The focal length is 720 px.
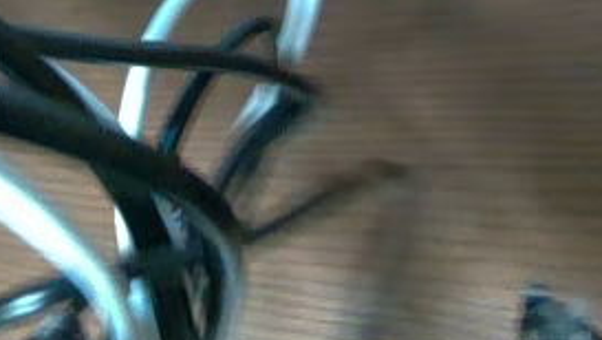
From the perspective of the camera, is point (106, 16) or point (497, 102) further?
point (106, 16)

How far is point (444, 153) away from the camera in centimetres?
21.6

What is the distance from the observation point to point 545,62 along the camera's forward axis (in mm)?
210

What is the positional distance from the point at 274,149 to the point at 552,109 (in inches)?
3.46

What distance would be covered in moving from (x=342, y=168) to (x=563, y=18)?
0.08 metres

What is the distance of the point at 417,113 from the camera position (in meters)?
0.22

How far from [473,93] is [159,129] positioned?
0.11 meters

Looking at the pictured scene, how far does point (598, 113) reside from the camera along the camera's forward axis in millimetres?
201

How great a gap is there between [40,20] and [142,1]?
0.05 metres

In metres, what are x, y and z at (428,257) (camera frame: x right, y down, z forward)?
(0.037, 0.025, 0.210)

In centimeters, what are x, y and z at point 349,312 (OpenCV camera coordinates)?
(1.4, 4.2, 21.6)

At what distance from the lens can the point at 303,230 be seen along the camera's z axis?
22.8cm

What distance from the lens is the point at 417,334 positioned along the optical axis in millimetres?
207

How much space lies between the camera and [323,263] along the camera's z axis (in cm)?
22.3

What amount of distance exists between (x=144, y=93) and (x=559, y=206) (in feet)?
0.49

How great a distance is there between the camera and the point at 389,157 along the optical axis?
223mm

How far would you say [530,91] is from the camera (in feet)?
0.69

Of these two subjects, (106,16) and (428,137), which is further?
(106,16)

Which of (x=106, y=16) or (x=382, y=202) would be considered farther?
(x=106, y=16)

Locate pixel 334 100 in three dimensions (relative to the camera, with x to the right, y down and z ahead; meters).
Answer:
(0.011, -0.023, 0.234)

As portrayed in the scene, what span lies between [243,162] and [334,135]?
33 millimetres
